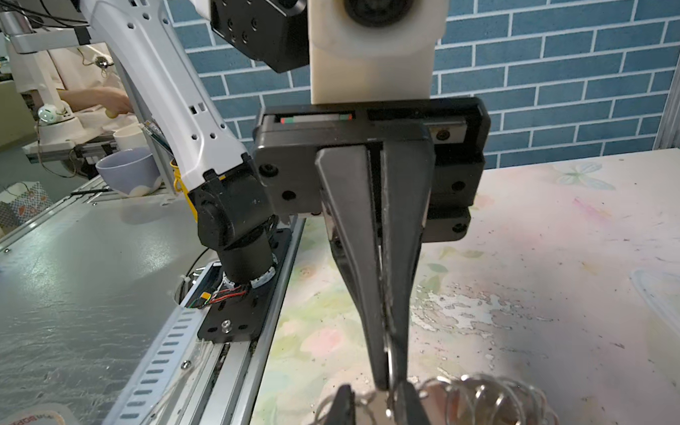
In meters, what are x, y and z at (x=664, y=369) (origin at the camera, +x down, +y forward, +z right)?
(0.129, 0.274, 0.285)

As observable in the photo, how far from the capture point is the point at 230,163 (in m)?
0.39

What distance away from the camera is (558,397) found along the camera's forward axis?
0.28 meters

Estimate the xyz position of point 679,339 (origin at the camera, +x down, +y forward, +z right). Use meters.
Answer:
(0.112, 0.294, 0.321)

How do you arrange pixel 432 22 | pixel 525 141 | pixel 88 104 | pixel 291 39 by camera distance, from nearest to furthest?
pixel 432 22 < pixel 291 39 < pixel 525 141 < pixel 88 104

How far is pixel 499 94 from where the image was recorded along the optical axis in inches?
24.68

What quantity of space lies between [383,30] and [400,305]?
0.260 feet

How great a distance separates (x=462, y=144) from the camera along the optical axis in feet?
0.51

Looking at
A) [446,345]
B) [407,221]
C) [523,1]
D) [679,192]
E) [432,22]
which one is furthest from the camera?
[523,1]

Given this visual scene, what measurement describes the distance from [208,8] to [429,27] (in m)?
0.20

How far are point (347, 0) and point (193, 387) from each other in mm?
369

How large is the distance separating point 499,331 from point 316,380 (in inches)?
7.44

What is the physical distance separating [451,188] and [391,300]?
0.241ft

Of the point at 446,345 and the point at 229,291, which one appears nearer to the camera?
the point at 446,345

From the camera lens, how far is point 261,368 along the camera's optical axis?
36.2 centimetres

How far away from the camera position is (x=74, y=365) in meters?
0.41

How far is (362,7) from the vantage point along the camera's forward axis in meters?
0.09

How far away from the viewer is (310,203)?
170mm

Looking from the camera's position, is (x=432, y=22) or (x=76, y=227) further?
(x=76, y=227)

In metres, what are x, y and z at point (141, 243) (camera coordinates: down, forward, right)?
(0.048, 0.607, -0.329)

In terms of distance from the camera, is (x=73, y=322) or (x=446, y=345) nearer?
(x=446, y=345)

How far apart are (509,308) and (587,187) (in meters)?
0.31

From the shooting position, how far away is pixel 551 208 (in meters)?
0.50
